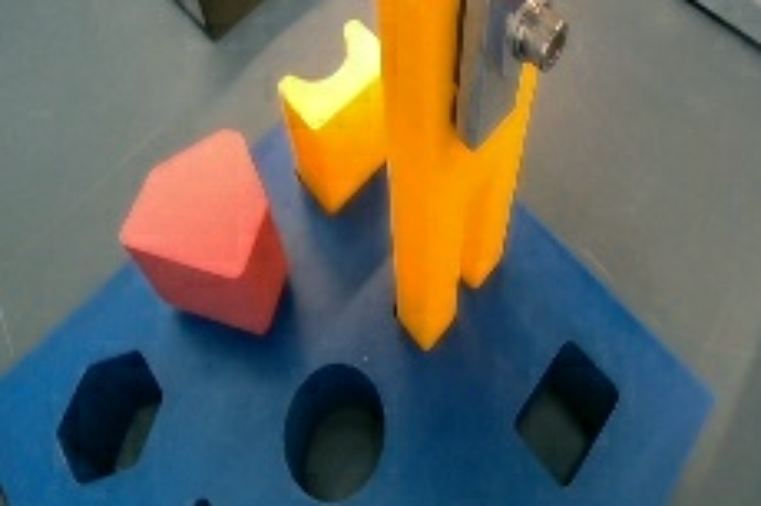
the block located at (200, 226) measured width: 0.053m
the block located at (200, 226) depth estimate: 0.198m
